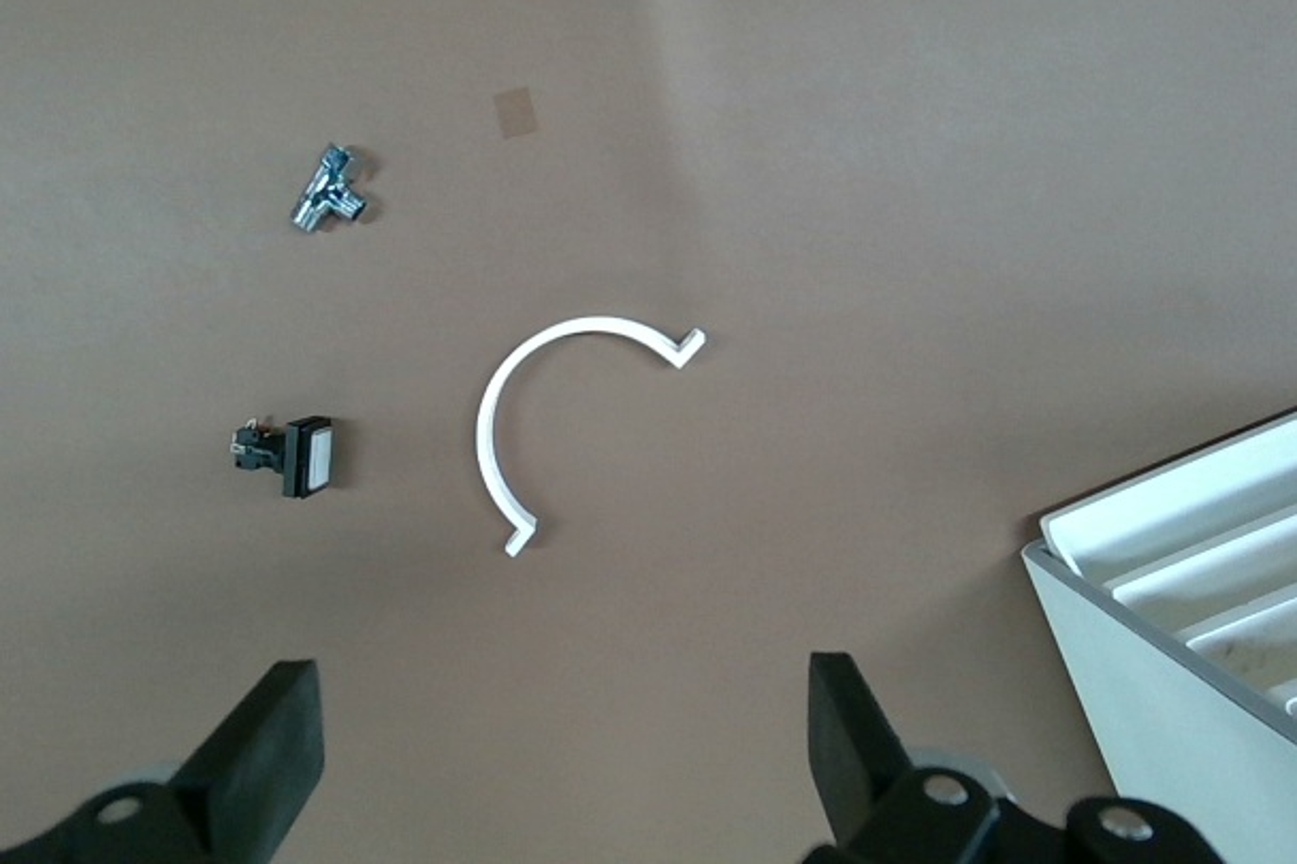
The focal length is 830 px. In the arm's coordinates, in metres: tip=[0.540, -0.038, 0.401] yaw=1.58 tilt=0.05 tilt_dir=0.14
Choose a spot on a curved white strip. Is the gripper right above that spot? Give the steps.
Curved white strip: at (594, 325)
Going straight down, the gripper lands at: (602, 368)
Gap right in the image ~ -0.005 m
Gap up in the image ~ 0.030 m
Image right, in the arm's axes = (cos(yaw), sin(yaw)) = (cos(1.58), sin(1.58)) = (-0.009, 1.000)
Image up, in the arm's axes = (-sin(yaw), cos(yaw)) = (-1.000, -0.009)
Move = gap right * image right + gap up * image up = -0.005 * (-0.009, 1.000) + 0.030 * (-1.000, -0.009) = (-0.030, -0.005) m
Target = tip + move = (0.540, -0.038) + (-0.030, -0.005) = (0.510, -0.043) m
Distance to move = sqrt((-0.030)**2 + (-0.005)**2) = 0.030 m
Lined up (within 0.02 m)? 0.030 >= 0.02, so no
